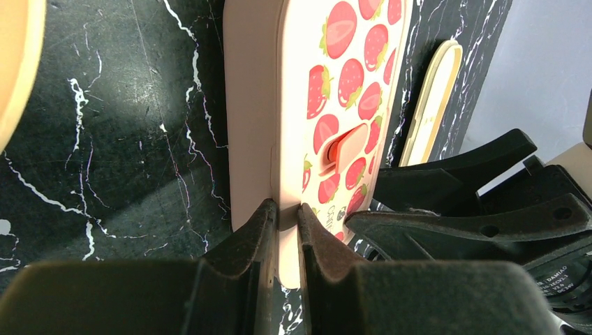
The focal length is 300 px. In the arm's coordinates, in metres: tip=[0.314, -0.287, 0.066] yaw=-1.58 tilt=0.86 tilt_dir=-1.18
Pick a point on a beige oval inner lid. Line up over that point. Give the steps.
Beige oval inner lid: pixel (19, 68)
Spot straight below the gripper: (234, 174)
Offset right in the picture ≈ -0.074 m
Offset up in the picture ≈ 0.076 m
Picture right, in the arm's axes = (cos(yaw), sin(yaw)) = (cos(-1.58), sin(-1.58)) = (-0.009, -1.000)
Picture up, in the arm's axes = (-sin(yaw), cos(yaw)) = (1.000, -0.009)
Move = offset right · picture right + offset up · picture up = -0.074 · (-0.009, -1.000) + 0.076 · (1.000, -0.009) = (0.077, 0.073) m
New position = tip + move = (0.314, -0.287) + (0.077, 0.073) = (0.391, -0.214) m
Distance to move = √(0.077² + 0.073²) = 0.106 m
Lined up before moving (within 0.02 m)? 0.106 ≥ 0.02, so no
